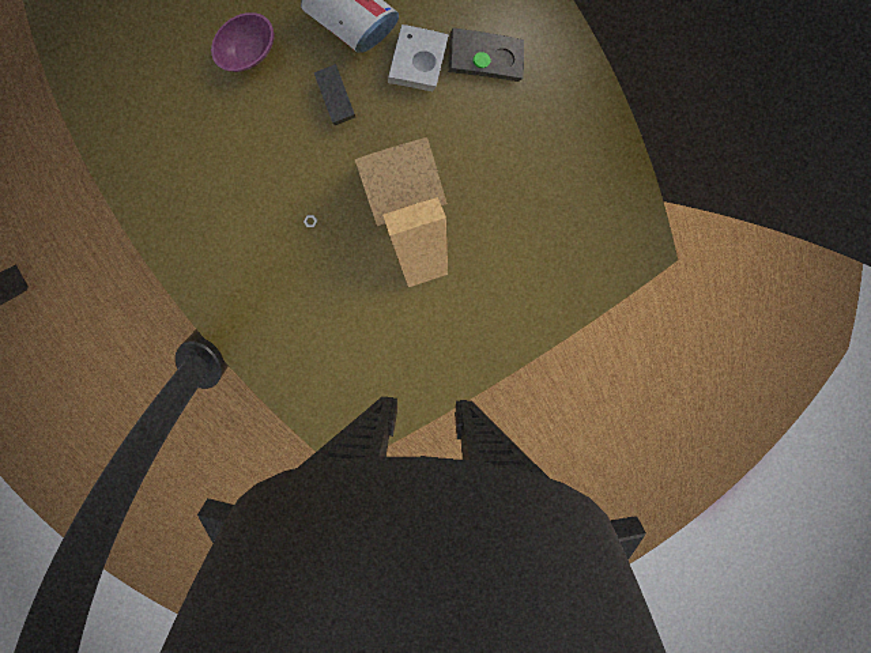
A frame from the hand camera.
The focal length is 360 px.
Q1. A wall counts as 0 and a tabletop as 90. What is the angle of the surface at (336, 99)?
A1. 90°.

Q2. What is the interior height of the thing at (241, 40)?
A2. 0.03 m.

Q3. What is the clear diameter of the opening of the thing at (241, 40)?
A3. 0.08 m.

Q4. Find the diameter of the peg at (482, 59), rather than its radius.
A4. 0.02 m.

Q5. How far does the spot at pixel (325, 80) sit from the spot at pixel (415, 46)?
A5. 0.12 m.

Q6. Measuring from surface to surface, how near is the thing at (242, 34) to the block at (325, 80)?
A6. 0.07 m.

